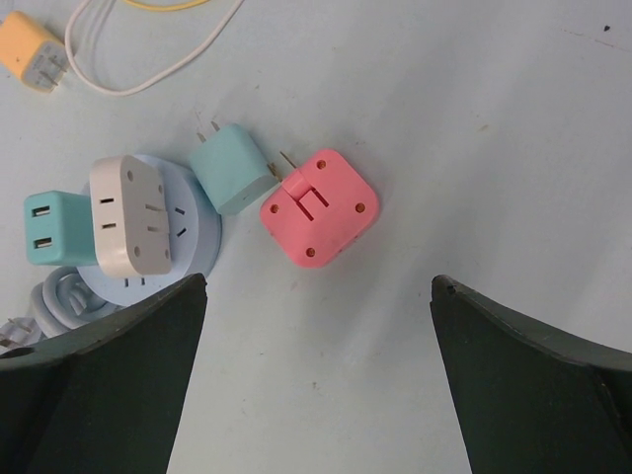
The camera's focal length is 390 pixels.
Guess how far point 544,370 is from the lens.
2.9 inches.
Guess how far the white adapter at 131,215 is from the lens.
7.7 inches.
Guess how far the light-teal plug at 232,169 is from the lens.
9.3 inches.
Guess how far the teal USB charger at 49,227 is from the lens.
8.3 inches.
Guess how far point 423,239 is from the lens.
9.1 inches.
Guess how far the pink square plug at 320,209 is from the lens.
9.1 inches.
